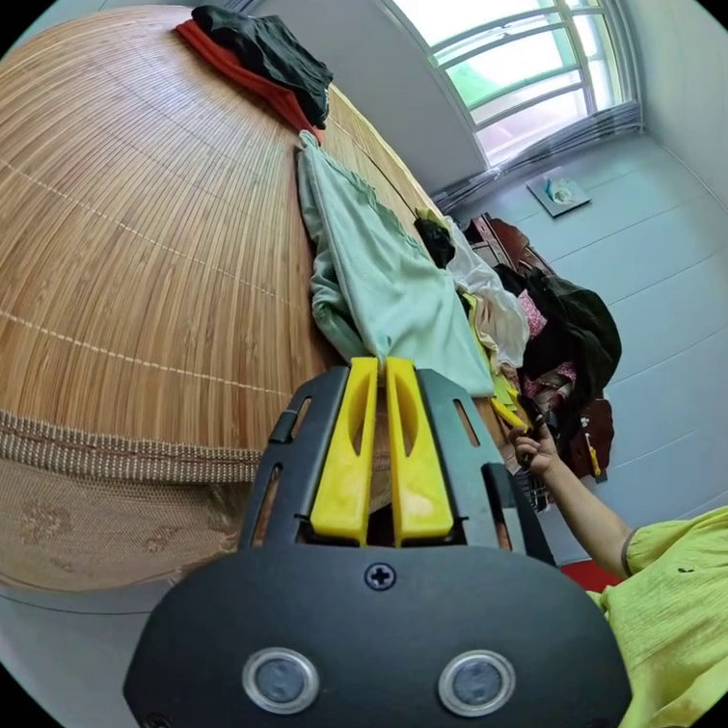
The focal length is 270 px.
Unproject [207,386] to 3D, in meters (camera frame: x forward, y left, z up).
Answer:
(0.108, 0.068, -0.009)

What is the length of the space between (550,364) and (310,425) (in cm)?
95.6

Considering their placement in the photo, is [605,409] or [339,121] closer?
[339,121]

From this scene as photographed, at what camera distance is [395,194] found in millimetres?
652

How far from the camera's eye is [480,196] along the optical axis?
2.11m

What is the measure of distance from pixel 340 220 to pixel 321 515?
0.795 feet

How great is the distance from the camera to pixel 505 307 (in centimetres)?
71.7

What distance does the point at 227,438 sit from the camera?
0.347ft

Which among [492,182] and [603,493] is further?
[492,182]

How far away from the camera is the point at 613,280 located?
54.52 inches

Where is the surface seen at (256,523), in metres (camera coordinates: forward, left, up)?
(0.062, 0.029, -0.042)

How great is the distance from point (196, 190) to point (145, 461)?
160mm

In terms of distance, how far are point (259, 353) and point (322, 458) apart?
3.23 inches

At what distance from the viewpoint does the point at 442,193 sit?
212.3 cm

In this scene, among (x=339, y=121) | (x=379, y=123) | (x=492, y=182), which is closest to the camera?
(x=339, y=121)

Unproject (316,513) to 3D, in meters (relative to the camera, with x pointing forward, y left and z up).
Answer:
(0.063, 0.012, -0.038)

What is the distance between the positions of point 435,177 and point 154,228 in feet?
8.30

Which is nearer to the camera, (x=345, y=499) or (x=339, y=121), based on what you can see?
(x=345, y=499)

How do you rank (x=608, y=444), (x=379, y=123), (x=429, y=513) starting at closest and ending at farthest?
1. (x=429, y=513)
2. (x=608, y=444)
3. (x=379, y=123)

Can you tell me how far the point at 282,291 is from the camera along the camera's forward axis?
0.17m

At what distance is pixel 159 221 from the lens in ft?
0.36

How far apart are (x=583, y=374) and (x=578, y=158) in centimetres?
239.1

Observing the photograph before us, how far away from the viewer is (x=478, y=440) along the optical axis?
0.267 feet
